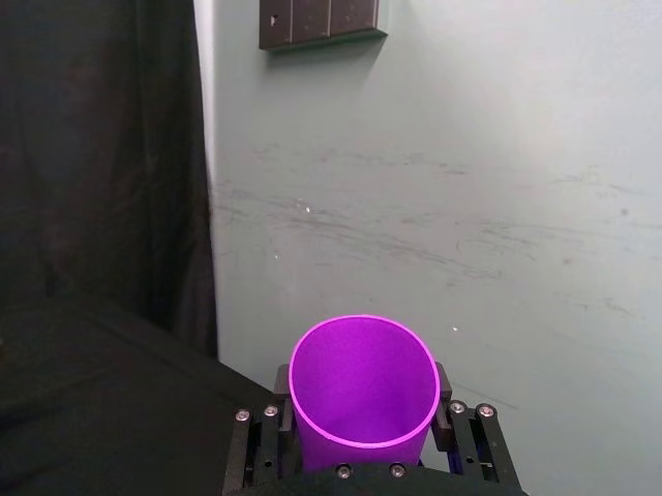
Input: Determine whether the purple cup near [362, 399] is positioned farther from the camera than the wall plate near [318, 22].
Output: Nope
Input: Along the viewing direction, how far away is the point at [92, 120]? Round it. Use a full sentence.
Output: The camera depth at the point at [92, 120] is 76 cm.
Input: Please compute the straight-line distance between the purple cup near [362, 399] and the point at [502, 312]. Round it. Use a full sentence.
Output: The vector from the purple cup near [362, 399] to the point at [502, 312] has a length of 47 cm.
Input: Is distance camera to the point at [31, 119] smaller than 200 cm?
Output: Yep
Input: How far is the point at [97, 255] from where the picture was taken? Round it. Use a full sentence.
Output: Relative to the camera, the point at [97, 255] sits at a depth of 82 cm.
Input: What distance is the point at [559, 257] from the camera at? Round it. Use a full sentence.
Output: Looking through the camera, the point at [559, 257] is about 53 cm away.
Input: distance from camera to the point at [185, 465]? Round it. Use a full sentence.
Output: The distance from the camera to the point at [185, 465] comes out to 38 cm.
